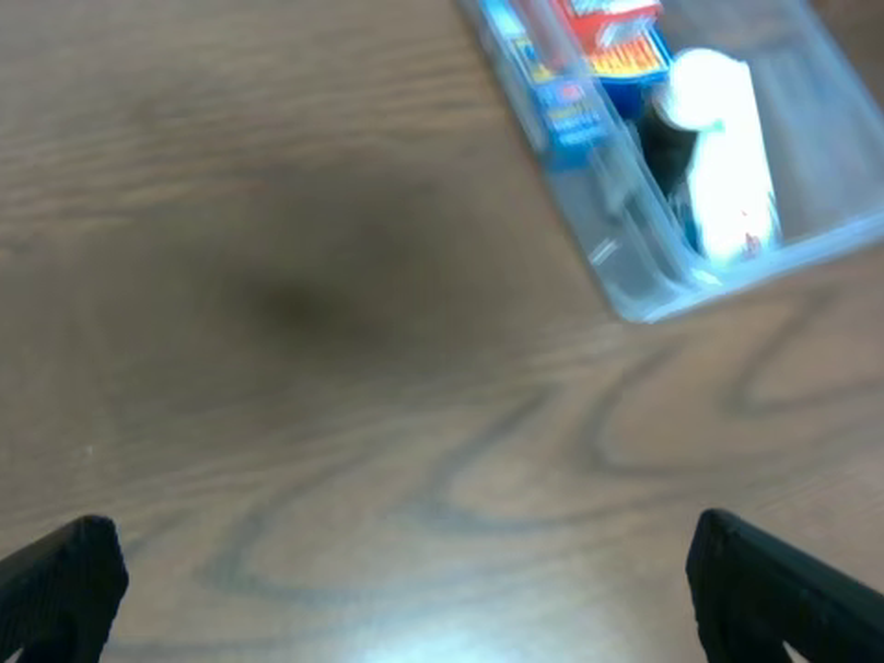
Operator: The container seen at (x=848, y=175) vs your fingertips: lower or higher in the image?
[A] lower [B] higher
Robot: B
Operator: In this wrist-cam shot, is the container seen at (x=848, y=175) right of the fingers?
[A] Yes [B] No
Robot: A
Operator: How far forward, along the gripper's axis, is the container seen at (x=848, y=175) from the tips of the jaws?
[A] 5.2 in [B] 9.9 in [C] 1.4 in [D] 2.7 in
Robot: B
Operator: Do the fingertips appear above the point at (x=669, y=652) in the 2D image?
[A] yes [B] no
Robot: A
